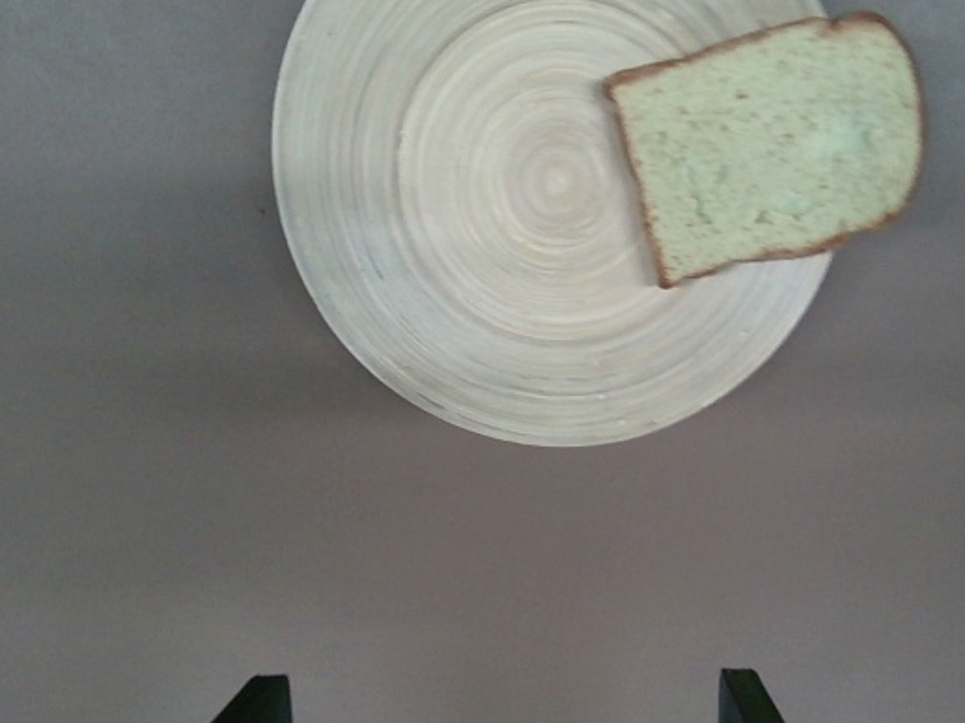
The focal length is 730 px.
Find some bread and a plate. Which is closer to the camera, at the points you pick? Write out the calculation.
Bread: at (775, 142), depth: about 35.8 cm
Plate: at (456, 189), depth: about 40.9 cm
Depths: 35.8 < 40.9
Answer: bread
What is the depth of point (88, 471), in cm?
48.7
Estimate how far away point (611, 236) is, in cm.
42.1
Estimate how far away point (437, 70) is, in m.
0.380
